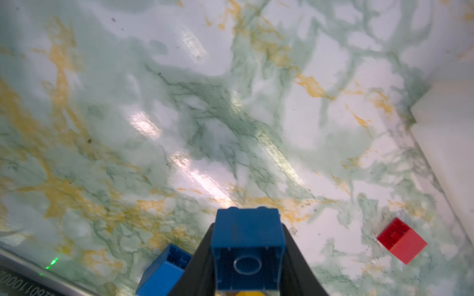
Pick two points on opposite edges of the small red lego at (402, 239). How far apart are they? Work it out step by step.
Physical size ≈ 3.1 cm
Edges: (391, 252), (412, 229)
Size in pixels = sqrt((412 - 391)^2 + (252 - 229)^2) = 31 px
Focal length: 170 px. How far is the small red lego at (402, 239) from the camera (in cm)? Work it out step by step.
Depth = focal length * physical size / size in pixels = 170 * 3.1 / 31 = 17.0 cm
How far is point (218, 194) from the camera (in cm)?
14.1
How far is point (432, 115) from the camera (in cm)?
12.7
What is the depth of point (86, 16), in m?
0.10
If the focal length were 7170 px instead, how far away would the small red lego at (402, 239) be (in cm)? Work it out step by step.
Depth = focal length * physical size / size in pixels = 7170 * 3.1 / 31 = 717.0 cm
